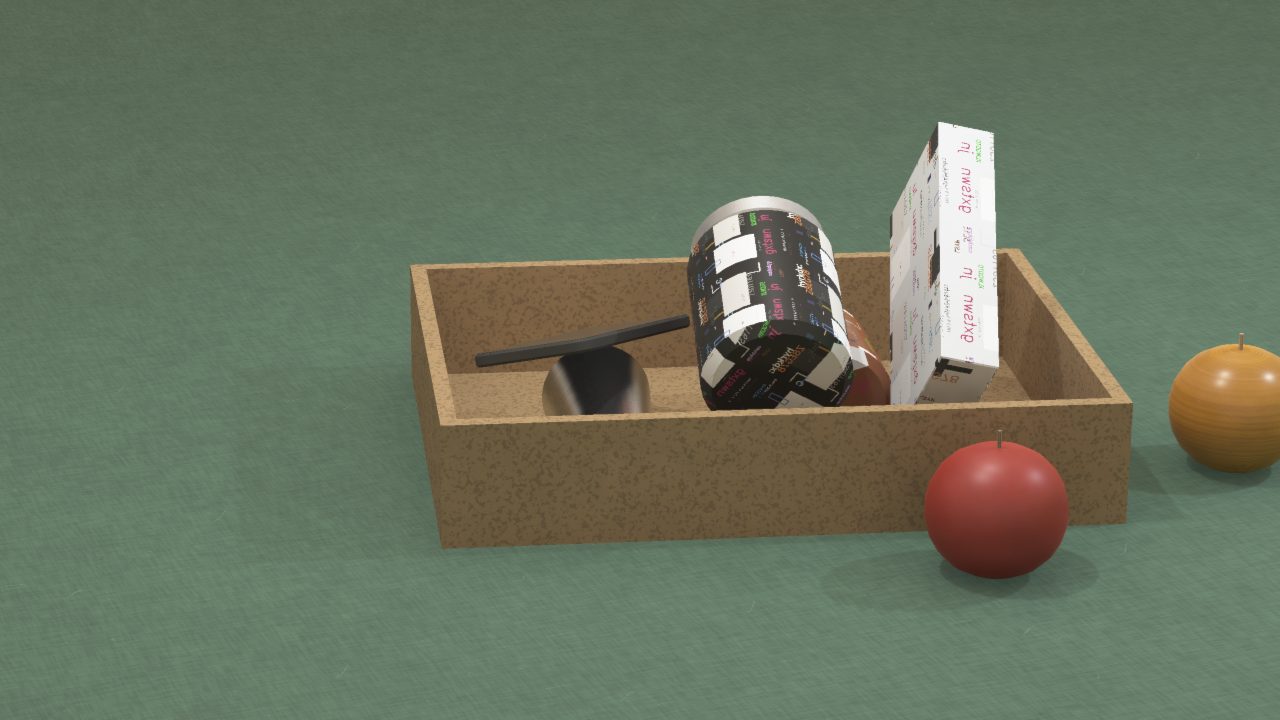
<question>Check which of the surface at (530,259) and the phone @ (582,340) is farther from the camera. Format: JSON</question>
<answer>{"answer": "surface at (530,259)"}</answer>
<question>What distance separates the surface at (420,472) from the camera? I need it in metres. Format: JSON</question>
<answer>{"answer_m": 2.11}</answer>
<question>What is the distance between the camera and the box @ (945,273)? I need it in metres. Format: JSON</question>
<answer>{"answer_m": 2.05}</answer>
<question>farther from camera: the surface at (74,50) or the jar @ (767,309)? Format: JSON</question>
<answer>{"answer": "surface at (74,50)"}</answer>
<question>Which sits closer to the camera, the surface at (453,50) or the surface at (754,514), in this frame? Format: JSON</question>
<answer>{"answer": "surface at (754,514)"}</answer>
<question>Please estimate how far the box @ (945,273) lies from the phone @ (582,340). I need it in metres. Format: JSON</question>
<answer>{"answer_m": 0.22}</answer>
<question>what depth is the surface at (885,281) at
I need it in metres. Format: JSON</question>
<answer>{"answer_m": 2.28}</answer>
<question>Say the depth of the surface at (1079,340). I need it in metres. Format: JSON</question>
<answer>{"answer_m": 2.12}</answer>
